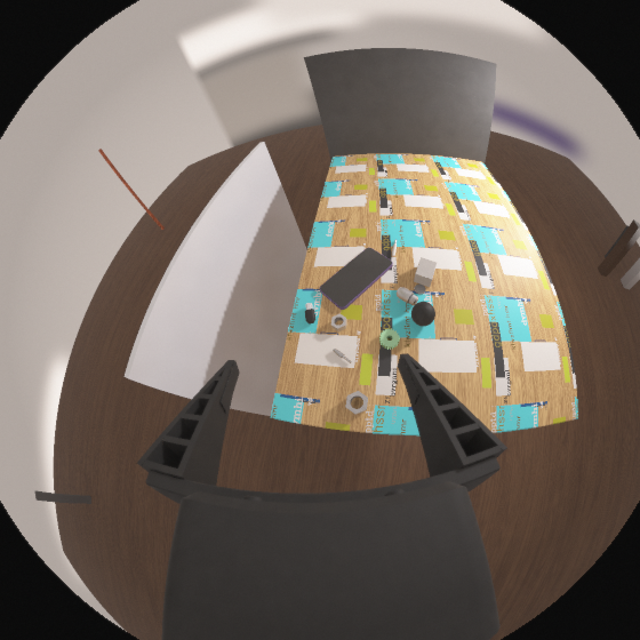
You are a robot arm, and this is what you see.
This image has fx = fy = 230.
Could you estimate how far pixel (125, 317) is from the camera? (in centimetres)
Roughly 190.6 centimetres.
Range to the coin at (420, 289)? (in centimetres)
Roughly 40.6 centimetres.
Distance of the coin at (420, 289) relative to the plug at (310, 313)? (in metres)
Roughly 0.215 metres.
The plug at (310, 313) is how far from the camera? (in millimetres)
Roughly 421 millimetres.
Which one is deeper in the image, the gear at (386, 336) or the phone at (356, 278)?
The phone.
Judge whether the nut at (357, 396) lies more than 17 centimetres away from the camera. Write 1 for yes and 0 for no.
1
